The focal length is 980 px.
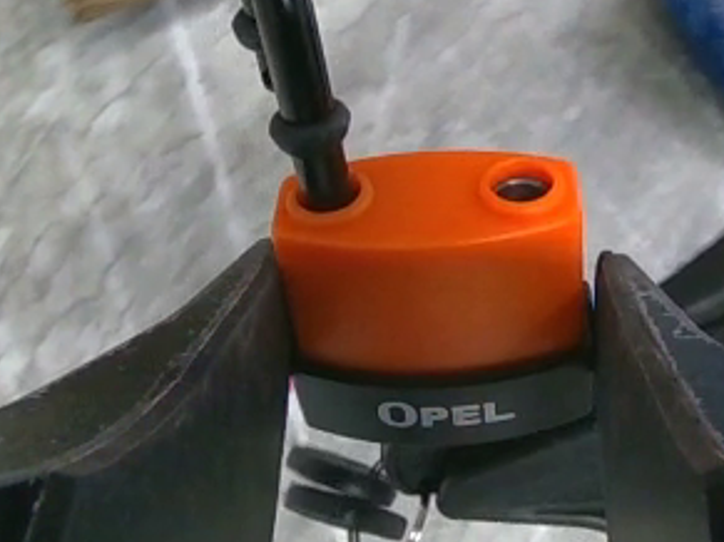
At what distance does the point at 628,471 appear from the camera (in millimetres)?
108

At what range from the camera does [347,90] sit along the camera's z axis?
0.342 m

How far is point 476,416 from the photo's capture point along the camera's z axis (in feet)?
0.450

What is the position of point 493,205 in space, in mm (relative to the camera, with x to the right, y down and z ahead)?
(18, -9, 128)

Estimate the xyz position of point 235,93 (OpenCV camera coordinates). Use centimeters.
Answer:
(-4.1, -5.9, 32.4)

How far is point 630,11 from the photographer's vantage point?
0.406 meters

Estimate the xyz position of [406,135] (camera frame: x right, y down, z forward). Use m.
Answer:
(0.016, -0.049, 0.351)

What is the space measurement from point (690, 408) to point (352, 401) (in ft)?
0.201

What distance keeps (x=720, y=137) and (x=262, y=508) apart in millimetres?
356

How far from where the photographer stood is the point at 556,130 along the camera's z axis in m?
0.381

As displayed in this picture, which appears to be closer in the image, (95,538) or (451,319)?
(95,538)

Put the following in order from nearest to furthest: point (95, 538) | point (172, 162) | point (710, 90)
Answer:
point (95, 538), point (172, 162), point (710, 90)

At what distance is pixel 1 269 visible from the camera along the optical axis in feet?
0.951

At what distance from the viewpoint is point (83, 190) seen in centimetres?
30.1

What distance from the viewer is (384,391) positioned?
0.443 feet

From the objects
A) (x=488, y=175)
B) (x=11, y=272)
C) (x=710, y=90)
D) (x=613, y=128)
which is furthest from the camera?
(x=710, y=90)

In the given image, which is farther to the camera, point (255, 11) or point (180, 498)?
point (255, 11)

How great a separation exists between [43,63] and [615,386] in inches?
9.19

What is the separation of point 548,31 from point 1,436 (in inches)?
13.22

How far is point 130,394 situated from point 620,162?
331mm

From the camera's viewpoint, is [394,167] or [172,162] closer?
[394,167]

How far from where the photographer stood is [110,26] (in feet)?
1.011

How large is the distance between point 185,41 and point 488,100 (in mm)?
117
